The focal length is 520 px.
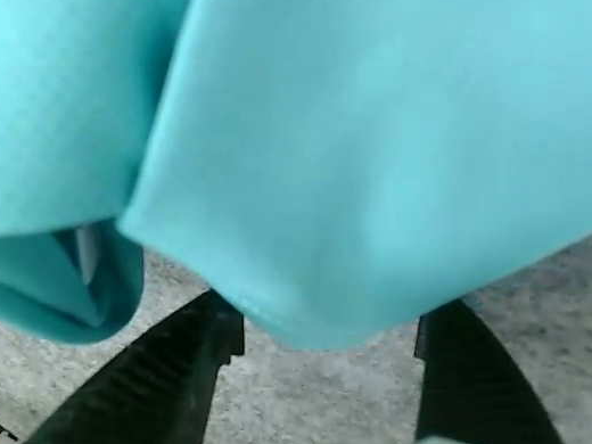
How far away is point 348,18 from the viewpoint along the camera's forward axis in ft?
0.23

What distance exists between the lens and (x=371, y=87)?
77mm

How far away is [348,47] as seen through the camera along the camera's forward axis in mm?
74

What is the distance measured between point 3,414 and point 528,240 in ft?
0.75

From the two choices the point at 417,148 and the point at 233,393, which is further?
the point at 233,393

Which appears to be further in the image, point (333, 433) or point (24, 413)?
point (24, 413)

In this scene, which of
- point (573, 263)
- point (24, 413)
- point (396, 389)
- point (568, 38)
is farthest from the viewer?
point (24, 413)

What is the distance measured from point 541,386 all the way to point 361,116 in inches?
3.19

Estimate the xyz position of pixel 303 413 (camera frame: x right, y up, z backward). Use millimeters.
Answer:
(2, -59, -161)

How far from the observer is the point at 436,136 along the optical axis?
3.16 inches

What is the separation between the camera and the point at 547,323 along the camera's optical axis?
0.11 metres

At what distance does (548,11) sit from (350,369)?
100 millimetres

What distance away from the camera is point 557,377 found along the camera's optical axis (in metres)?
0.12

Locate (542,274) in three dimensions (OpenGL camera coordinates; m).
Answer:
(0.048, -0.010, -0.104)

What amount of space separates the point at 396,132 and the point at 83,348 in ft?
0.46

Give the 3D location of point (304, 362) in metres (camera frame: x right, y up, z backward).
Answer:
(0.002, -0.040, -0.146)

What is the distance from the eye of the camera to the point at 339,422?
0.16 m

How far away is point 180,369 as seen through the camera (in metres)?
0.09

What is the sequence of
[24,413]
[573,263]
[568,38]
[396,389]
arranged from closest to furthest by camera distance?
[568,38], [573,263], [396,389], [24,413]

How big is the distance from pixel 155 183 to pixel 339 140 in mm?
29

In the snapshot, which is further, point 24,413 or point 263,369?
point 24,413

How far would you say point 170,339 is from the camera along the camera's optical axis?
9.9 centimetres

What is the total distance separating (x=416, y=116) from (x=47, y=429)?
0.07 metres
